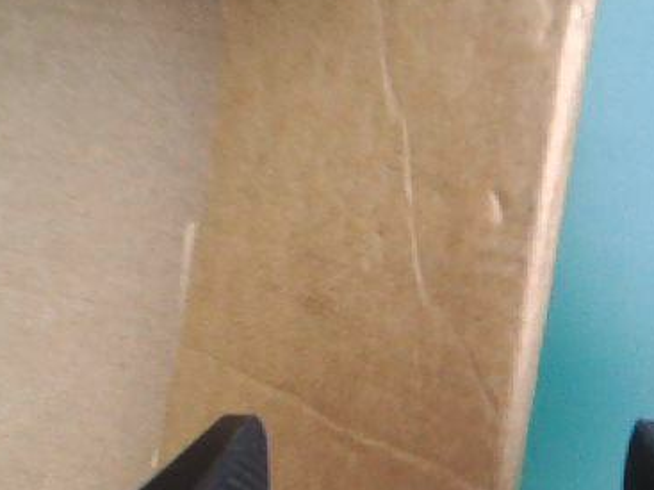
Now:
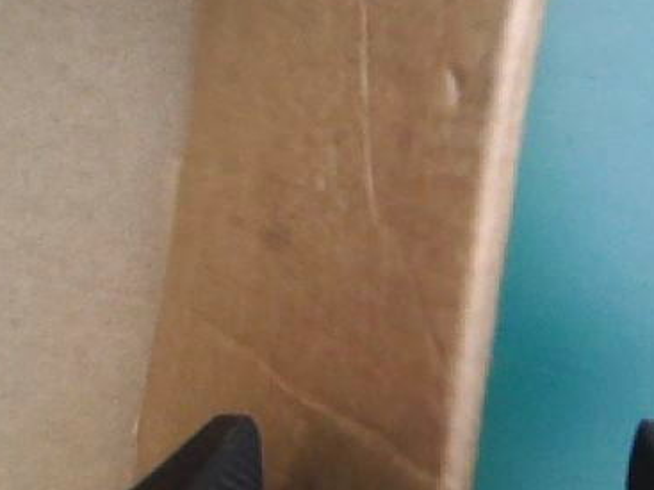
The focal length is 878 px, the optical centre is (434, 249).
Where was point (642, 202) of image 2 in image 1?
[650, 257]
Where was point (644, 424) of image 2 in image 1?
on the gripper
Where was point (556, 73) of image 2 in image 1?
[579, 154]
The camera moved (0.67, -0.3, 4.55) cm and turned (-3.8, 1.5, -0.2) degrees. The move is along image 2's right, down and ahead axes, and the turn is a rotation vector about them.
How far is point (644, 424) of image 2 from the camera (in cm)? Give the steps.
In image 1: it moves with the camera, so can't triangulate
Estimated depth ≈ 11.7 cm
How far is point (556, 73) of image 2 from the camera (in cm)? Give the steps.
In image 1: (579, 154)
Lens distortion: small
Without the rotation = (579, 154) rotated by (3.8, -1.5, 0.2) degrees = (557, 96)
Disparity in y = 96 − 73 = 23 px
Pixels from centre = 96 − 249 = -153 px
Depth = (focal length × move down − pixels from centre × move ahead) / disparity = (878 × (-0.3) − (-153) × 4.55) / 23 = (-263.4 − (-696.15)) / 23 = 432.75 / 23 = 18.8 cm
